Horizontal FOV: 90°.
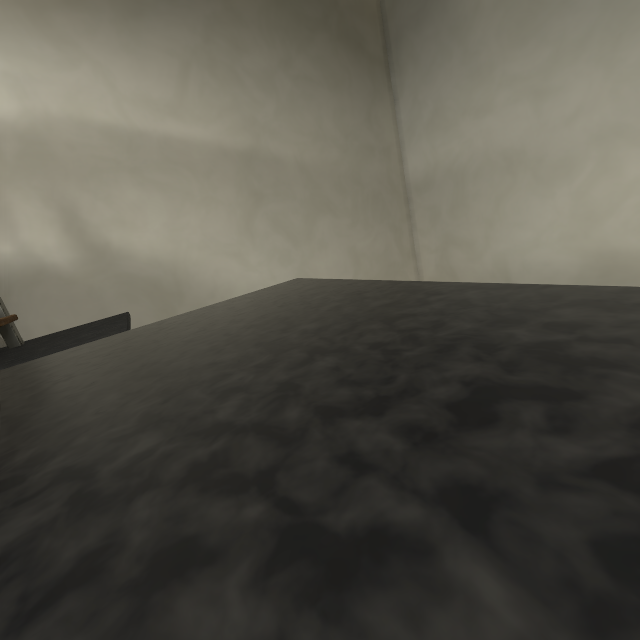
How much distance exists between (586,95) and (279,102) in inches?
86.80

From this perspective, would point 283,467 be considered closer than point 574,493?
No

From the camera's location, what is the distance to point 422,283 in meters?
0.77

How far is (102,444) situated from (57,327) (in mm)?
2295

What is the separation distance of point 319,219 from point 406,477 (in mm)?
2984

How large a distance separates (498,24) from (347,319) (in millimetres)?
3046

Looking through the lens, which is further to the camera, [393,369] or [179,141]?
[179,141]

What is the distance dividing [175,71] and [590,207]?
311.3 cm

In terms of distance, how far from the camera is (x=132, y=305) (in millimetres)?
2315

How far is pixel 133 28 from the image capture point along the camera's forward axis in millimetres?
2119

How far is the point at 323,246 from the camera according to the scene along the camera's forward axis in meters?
3.07

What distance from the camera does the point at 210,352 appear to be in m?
0.62

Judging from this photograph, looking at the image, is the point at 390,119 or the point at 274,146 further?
the point at 390,119

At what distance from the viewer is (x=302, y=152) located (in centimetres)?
284.0

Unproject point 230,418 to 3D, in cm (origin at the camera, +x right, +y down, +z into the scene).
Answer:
(-10.2, 11.3, 36.2)

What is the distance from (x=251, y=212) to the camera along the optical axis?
2.67 meters

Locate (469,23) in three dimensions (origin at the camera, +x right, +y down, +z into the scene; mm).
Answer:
(1176, -2332, 2489)

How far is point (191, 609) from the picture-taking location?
0.17 meters

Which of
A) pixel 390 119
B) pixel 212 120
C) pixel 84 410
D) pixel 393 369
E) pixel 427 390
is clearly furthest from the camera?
pixel 390 119

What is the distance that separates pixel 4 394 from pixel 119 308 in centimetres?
179.8

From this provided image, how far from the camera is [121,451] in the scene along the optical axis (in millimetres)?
347

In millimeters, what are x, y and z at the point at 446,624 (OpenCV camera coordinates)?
(57, 138, 143)

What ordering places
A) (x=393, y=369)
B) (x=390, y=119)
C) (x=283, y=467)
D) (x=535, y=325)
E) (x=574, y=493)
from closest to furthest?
(x=574, y=493) → (x=283, y=467) → (x=393, y=369) → (x=535, y=325) → (x=390, y=119)
